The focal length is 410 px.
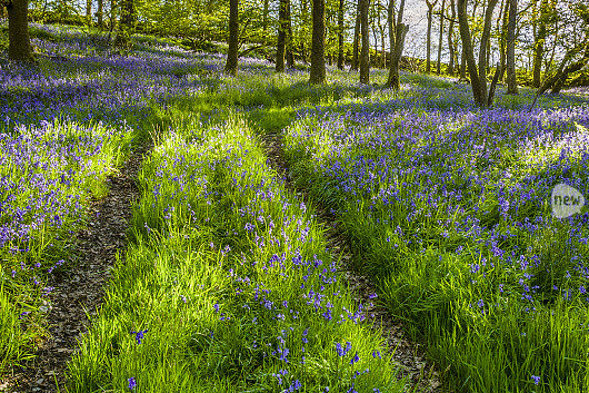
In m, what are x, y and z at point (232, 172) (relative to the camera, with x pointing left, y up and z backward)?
(0.84, 0.35, -6.02)

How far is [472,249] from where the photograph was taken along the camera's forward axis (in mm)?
4045

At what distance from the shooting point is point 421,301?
361 centimetres

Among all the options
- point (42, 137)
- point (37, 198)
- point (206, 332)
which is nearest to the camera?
point (206, 332)

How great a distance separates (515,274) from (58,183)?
5.24 metres

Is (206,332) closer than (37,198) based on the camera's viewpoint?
Yes

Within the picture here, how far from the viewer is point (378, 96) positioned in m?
12.8

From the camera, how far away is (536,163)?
19.7 ft

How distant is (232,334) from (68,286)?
191 centimetres

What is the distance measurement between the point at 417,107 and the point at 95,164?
804 centimetres

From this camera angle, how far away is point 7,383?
299 cm

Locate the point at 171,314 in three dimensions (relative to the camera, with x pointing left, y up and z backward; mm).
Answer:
(915, -906, -3289)

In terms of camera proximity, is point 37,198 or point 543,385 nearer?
point 543,385

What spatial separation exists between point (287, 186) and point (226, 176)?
1.22 meters

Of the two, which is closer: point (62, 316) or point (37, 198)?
point (62, 316)

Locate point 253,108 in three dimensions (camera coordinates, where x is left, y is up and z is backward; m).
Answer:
(1.11, 2.59, -12.35)

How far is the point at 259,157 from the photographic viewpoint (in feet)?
22.9

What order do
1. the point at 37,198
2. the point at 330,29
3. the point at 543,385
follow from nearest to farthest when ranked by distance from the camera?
the point at 543,385 → the point at 37,198 → the point at 330,29

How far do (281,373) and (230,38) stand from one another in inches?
612

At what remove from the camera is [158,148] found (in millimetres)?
6932

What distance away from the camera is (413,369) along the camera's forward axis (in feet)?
10.3

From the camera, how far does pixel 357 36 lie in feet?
105

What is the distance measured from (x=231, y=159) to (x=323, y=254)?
2719 mm
